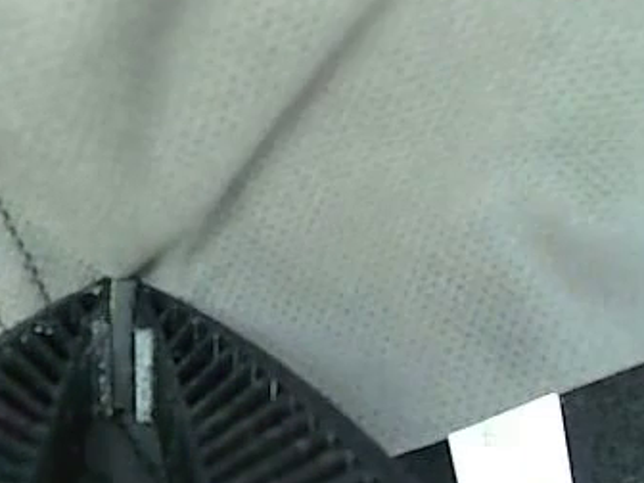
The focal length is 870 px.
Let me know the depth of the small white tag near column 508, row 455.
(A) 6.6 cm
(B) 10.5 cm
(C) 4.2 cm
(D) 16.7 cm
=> D
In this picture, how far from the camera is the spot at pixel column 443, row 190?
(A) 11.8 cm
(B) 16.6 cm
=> B
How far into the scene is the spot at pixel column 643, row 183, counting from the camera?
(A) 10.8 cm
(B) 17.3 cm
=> B
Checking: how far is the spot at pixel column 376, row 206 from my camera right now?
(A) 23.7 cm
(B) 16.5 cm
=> B
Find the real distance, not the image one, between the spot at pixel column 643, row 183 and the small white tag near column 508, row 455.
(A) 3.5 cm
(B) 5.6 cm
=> B
